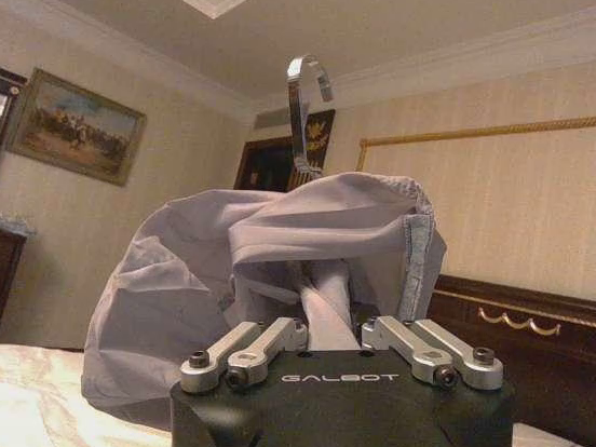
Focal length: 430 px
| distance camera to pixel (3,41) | 9.3 feet |
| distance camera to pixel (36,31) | 9.7 feet |
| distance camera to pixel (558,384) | 5.5 feet |
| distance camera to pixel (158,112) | 11.7 feet |
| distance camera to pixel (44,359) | 4.4 feet |
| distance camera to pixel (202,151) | 12.6 feet |
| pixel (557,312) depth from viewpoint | 5.6 feet |
